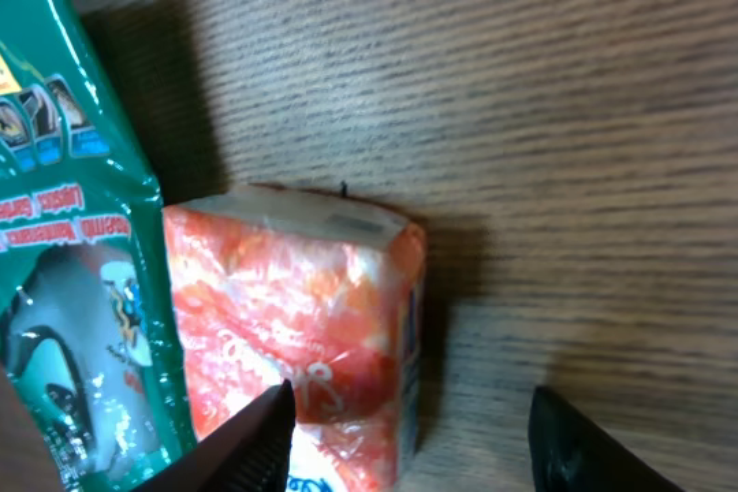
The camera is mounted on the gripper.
> How much does the wrist need to advance for the fingertips to be even with the mint-green plastic packet? Answer in centimeters.
Something like 4.9 cm.
> Right or left: which way to slide the gripper toward the mint-green plastic packet?
Left for the mint-green plastic packet.
